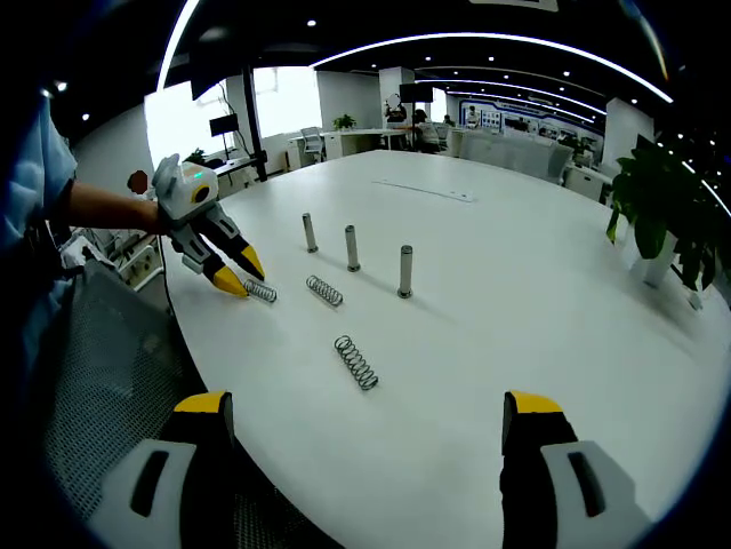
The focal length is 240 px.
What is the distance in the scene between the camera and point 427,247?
0.340m

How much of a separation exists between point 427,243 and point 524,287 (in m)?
0.156

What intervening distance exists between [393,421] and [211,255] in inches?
10.36

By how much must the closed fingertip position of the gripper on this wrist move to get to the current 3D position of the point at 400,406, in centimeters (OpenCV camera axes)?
(1.9, 3.1, 3.9)

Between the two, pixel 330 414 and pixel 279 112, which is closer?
pixel 330 414

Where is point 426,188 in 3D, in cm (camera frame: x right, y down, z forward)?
(14.6, -24.5, 57.6)

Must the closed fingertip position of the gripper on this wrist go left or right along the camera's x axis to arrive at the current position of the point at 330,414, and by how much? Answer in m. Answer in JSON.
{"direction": "left", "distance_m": 0.034}

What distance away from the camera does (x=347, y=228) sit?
0.907ft

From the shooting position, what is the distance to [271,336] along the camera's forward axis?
0.736ft

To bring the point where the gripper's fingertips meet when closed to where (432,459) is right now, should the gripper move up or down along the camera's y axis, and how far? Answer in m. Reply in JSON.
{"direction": "down", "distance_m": 0.058}

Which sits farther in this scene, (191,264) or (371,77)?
(371,77)

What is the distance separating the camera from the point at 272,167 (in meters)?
4.177

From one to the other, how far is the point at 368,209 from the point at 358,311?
0.280 metres

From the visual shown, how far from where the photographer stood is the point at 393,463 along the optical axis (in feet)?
0.422

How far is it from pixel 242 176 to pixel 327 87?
350.8 centimetres

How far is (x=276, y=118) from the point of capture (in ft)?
12.141

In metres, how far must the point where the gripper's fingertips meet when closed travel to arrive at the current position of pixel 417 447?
0.060

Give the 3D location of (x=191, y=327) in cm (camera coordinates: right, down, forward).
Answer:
(-22.1, 5.5, 23.5)

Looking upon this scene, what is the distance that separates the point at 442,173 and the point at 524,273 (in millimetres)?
560

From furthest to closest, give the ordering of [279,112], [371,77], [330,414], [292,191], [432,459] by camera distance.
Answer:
[371,77] → [279,112] → [292,191] → [330,414] → [432,459]

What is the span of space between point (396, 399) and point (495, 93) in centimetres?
752.9

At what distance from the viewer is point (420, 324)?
229 mm

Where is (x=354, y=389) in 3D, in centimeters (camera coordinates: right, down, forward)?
(-1.2, 8.4, 17.8)

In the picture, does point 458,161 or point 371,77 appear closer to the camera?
point 458,161

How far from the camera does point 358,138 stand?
11.437 ft

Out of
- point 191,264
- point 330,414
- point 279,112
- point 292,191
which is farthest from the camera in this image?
point 279,112

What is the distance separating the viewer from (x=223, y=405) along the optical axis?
76 mm
